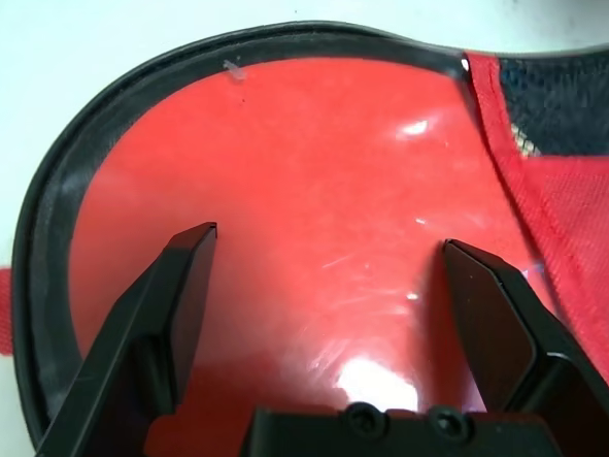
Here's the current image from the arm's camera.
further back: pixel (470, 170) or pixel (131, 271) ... pixel (470, 170)
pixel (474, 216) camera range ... 5 in
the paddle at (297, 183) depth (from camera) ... 6 in
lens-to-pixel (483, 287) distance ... 4 in
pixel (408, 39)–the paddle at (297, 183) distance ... 3 in
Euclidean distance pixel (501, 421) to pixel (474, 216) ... 3 in
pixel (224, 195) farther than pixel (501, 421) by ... 3 in
